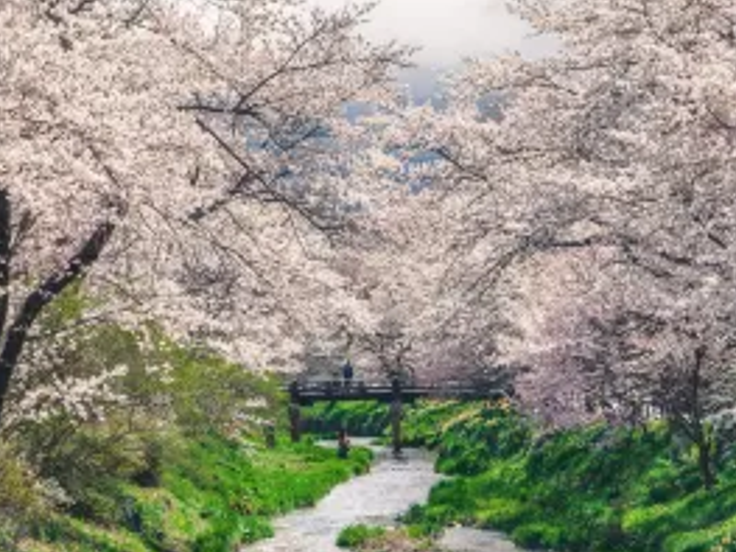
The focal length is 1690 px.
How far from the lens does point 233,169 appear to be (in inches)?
915

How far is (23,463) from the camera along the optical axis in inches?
999

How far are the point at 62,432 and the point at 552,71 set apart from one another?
10.8m

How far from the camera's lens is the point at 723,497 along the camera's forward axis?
3153 cm

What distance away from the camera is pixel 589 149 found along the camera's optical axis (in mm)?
27529

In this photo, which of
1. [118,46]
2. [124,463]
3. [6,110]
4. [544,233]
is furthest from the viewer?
[124,463]

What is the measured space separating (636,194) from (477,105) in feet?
42.2

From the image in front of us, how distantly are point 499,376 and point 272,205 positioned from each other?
51202 millimetres

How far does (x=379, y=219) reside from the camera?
2543 cm

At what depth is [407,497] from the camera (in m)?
49.1

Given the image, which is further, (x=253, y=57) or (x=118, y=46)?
(x=253, y=57)

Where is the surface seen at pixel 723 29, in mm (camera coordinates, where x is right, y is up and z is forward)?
(5271, 3651, 24946)

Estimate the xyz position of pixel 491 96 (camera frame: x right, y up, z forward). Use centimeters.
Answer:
(251, 364, 3439)

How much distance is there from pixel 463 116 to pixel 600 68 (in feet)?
18.7

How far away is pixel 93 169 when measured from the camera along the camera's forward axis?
15878 millimetres

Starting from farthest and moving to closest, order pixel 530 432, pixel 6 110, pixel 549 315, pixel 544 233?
pixel 530 432
pixel 549 315
pixel 544 233
pixel 6 110

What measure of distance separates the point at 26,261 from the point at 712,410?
59.0ft

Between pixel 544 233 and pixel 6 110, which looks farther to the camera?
pixel 544 233

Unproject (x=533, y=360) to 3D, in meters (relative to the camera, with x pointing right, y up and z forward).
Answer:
(4.59, -2.33, 46.61)

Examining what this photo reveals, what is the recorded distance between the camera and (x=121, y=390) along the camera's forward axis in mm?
30483

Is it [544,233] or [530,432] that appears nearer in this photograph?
[544,233]

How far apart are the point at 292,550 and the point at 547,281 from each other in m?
15.3

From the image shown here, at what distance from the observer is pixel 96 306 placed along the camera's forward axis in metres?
27.7
